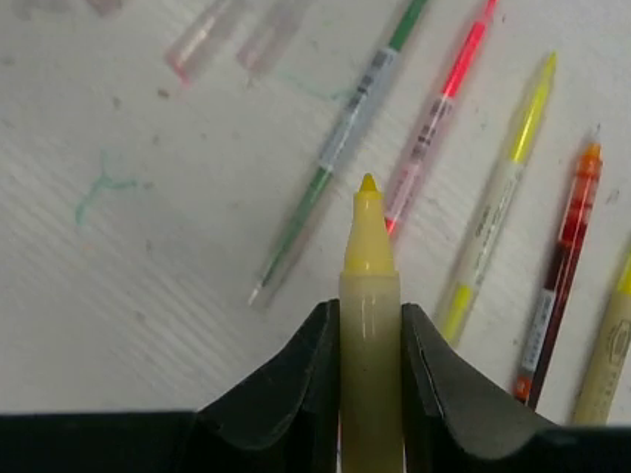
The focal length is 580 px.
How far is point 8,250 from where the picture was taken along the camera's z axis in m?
0.202

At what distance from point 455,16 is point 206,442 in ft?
0.657

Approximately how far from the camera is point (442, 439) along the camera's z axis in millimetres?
69

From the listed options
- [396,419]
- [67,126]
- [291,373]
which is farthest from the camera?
[67,126]

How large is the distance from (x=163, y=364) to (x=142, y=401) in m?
0.014

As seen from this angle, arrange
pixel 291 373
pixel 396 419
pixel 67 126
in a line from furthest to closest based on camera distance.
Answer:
1. pixel 67 126
2. pixel 396 419
3. pixel 291 373

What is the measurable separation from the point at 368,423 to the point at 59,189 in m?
0.135

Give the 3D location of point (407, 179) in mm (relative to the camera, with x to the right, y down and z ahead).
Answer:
(32, -20, 201)

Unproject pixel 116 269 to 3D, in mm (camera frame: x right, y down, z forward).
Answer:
(-67, 11, 204)

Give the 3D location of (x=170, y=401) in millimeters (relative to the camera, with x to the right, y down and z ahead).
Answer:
(-49, 56, 208)

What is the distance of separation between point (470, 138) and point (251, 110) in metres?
0.080

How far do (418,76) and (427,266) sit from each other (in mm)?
69

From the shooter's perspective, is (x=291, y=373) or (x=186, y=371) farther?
(x=186, y=371)

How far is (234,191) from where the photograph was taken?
0.672ft

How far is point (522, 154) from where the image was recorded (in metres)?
0.204

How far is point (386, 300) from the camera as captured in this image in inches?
5.08

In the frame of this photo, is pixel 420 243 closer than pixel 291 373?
No

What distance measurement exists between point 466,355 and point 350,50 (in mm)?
119

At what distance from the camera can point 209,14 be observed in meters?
0.201

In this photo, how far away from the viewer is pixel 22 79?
0.652 ft

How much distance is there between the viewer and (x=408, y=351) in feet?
0.362

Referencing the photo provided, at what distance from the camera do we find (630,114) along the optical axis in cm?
21.3

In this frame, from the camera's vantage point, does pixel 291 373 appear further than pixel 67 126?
No
